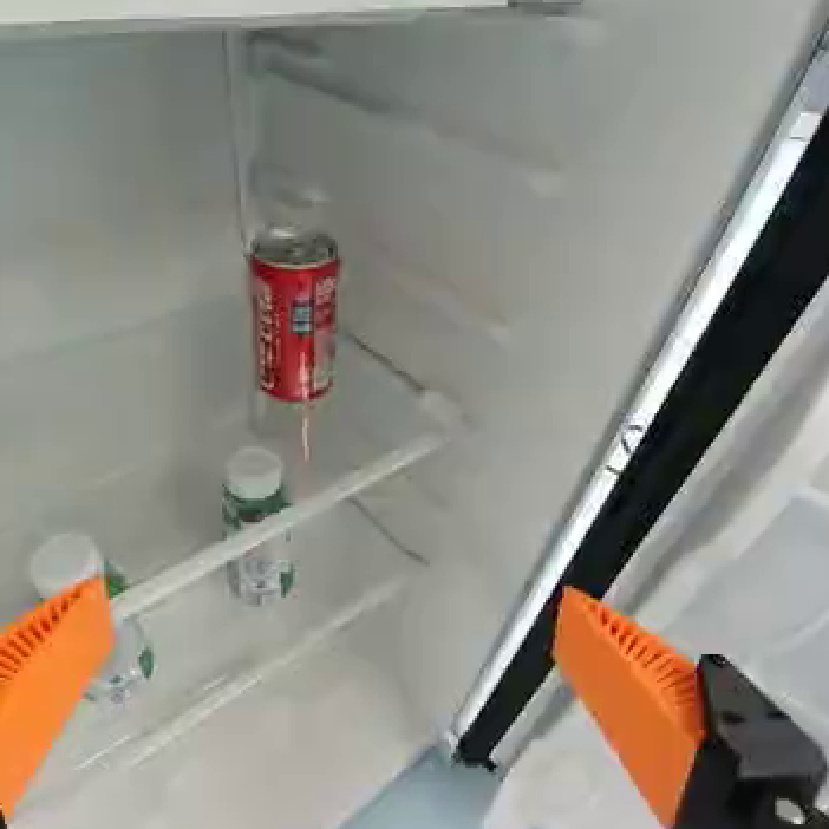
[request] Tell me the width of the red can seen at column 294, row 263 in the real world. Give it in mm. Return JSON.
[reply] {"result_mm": 51}
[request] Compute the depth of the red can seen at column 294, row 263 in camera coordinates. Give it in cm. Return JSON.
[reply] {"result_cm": 33.4}
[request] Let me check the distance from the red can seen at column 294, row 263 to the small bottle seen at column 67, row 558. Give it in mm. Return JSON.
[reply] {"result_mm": 220}
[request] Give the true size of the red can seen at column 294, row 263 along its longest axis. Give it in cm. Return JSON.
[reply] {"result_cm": 10.9}
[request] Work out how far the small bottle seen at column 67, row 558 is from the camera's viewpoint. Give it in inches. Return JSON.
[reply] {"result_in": 13.1}
